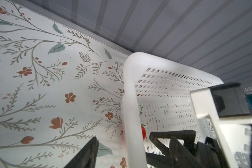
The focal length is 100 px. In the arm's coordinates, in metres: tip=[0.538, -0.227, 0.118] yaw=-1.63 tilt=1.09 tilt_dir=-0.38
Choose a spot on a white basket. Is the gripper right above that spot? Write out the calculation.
White basket: pixel (132, 92)
Spot straight below the gripper: (104, 144)
Error right in the image ~ -0.009 m, ignoring height (the point only appears right of the landing spot because of the viewpoint)
Error up in the image ~ 0.043 m
Image right, in the arm's axes = (cos(yaw), sin(yaw)) = (cos(-1.63), sin(-1.63)) = (-0.059, -0.998)
Image up, in the arm's axes = (-sin(yaw), cos(yaw)) = (0.998, -0.059)
Move = error right * image right + error up * image up = -0.009 * (-0.059, -0.998) + 0.043 * (0.998, -0.059) = (0.043, 0.006) m
New position = tip + move = (0.538, -0.227) + (0.043, 0.006) = (0.581, -0.221) m
Length of the move = sqrt(0.043**2 + 0.006**2) = 0.043 m
Lined up (within 0.02 m)? 0.043 >= 0.02, so no
